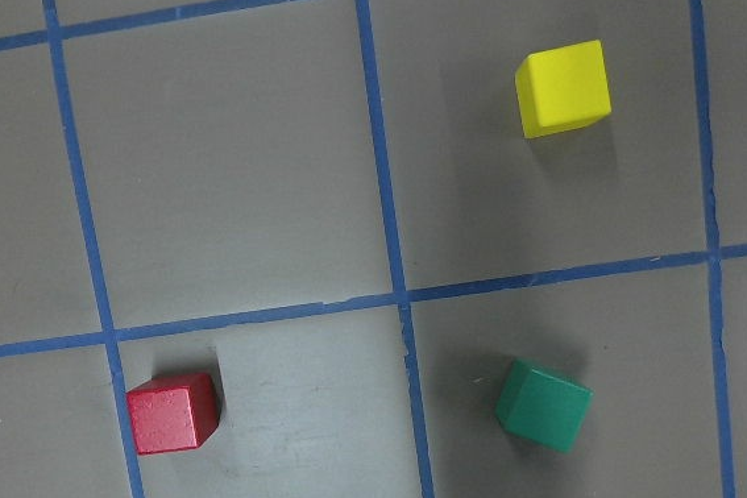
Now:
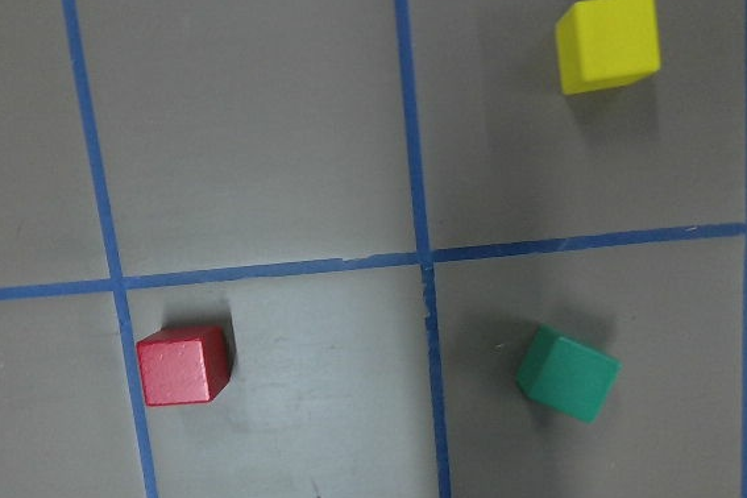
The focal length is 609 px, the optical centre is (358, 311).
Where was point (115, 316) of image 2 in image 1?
[106, 367]
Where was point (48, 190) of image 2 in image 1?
[40, 250]
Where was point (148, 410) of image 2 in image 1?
[139, 459]
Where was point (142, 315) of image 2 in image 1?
[134, 365]
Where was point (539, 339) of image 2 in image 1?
[514, 372]
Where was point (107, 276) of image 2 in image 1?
[99, 329]
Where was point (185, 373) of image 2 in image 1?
[173, 420]
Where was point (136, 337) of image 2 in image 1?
[127, 387]
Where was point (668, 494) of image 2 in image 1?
out of view
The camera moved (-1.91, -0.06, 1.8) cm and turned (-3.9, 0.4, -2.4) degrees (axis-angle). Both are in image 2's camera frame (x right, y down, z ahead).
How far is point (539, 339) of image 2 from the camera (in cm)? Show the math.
Match in image 1: (514, 372)
Lens distortion: small
Corrected for the turn = (514, 372) rotated by (3.9, -0.4, 2.4) degrees = (507, 337)
Disparity in x = 507 - 539 = -32 px
Pixels from centre = 507 - 358 = 149 px
Depth = (focal length · move right - pixels from centre · move ahead) / disparity = (609 · (-1.91) - 149 · 1.8) / (-32) = (-1163.19 - 268.2) / (-32) = -1431.39 / (-32) = 44.7 cm
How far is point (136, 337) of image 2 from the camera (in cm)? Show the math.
Match in image 1: (127, 387)
Lens distortion: small
Corrected for the turn = (127, 387) rotated by (3.9, -0.4, 2.4) degrees = (121, 336)
Disparity in x = 121 - 136 = -15 px
Pixels from centre = 121 - 358 = -237 px
Depth = (focal length · move right - pixels from centre · move ahead) / disparity = (609 · (-1.91) - (-237) · 1.8) / (-15) = (-1163.19 - (-426.6)) / (-15) = -736.59 / (-15) = 49.1 cm
